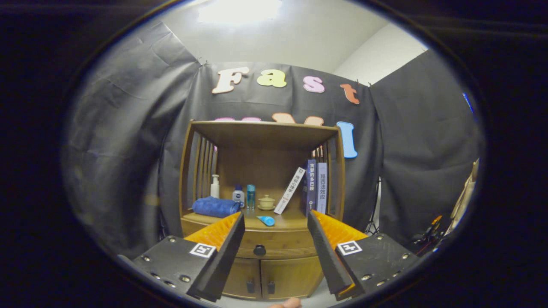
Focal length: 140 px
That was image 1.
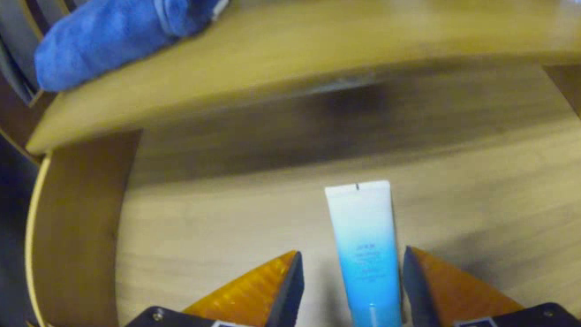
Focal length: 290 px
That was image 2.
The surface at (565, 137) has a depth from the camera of 17 cm.
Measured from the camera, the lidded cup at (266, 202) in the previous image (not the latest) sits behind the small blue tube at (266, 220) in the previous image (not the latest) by 21 cm.
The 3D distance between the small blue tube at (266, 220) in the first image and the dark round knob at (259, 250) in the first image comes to 13 cm.
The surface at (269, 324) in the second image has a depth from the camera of 9 cm.
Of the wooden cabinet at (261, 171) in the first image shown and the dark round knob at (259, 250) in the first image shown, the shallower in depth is the dark round knob.
